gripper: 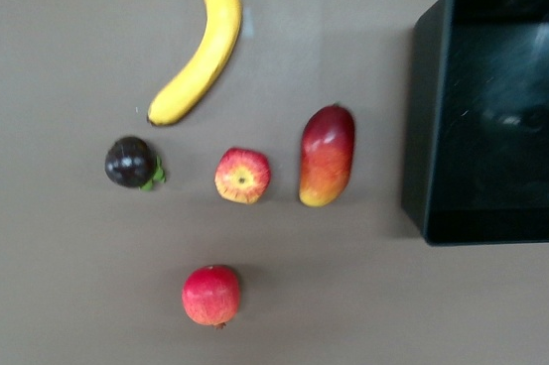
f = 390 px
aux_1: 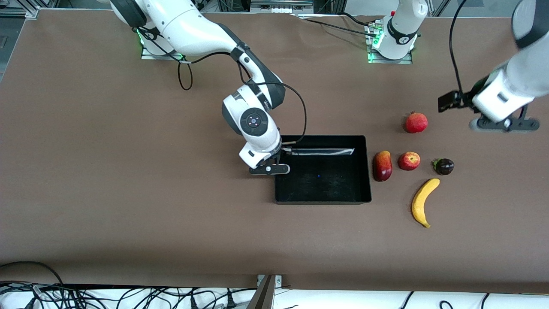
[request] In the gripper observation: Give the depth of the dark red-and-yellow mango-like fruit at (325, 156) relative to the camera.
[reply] approximately 43.6 centimetres
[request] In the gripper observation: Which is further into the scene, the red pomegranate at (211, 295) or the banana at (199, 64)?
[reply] the red pomegranate
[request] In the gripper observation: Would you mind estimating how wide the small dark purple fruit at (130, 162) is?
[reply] approximately 5.7 centimetres
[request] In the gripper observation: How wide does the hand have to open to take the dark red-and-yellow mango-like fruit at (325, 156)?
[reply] approximately 6.1 centimetres
